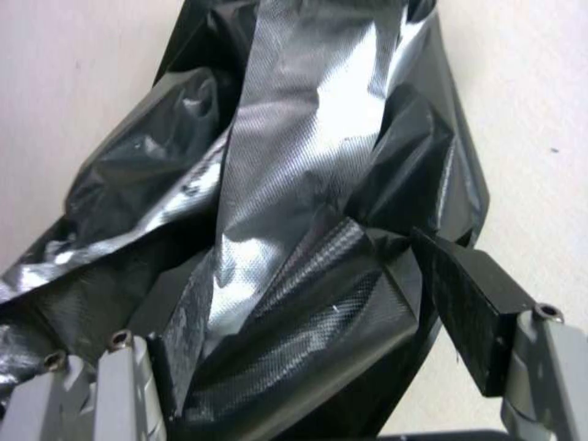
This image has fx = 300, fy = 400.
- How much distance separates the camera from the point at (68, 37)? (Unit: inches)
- 14.7 in
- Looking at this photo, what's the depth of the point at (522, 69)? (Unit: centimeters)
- 23.9 cm
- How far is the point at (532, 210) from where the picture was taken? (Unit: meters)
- 0.242 m
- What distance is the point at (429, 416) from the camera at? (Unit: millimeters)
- 276 mm
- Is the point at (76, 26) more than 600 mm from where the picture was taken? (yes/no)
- no
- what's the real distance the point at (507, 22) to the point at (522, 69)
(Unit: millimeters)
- 31 mm
